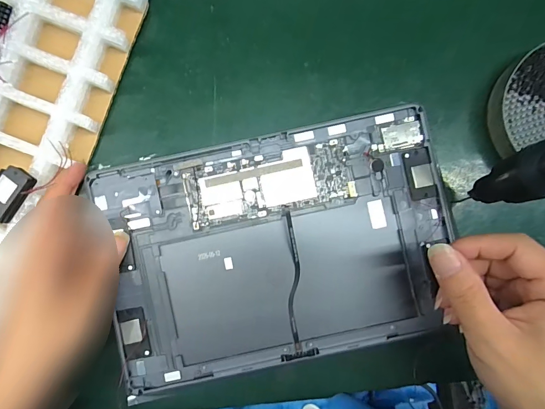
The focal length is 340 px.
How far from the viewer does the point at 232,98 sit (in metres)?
0.284

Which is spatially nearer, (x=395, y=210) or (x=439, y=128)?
(x=395, y=210)

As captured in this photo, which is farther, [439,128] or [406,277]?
[439,128]

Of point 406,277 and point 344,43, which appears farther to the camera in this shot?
point 344,43

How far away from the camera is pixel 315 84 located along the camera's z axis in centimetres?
28.9

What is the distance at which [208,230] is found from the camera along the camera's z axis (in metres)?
0.250

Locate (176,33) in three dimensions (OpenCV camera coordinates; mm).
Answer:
(-80, -142, 282)

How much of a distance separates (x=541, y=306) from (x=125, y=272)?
9.93 inches

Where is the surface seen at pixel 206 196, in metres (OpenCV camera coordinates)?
(-0.050, -0.006, 0.250)

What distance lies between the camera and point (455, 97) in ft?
0.981

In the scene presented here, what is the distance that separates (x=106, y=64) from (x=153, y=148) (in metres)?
0.076

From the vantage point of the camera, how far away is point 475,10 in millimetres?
302

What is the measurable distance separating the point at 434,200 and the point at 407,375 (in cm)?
13.9

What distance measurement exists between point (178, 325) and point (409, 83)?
0.268m

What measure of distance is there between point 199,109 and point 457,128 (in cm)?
21.2

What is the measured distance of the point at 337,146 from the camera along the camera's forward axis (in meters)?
0.261

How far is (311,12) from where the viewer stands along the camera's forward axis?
11.52 inches

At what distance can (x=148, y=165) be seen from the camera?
0.247 m

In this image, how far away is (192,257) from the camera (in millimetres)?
250

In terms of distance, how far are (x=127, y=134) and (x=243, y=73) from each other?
0.109 metres

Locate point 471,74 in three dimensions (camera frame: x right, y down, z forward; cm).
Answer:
(16.3, -10.7, 30.0)
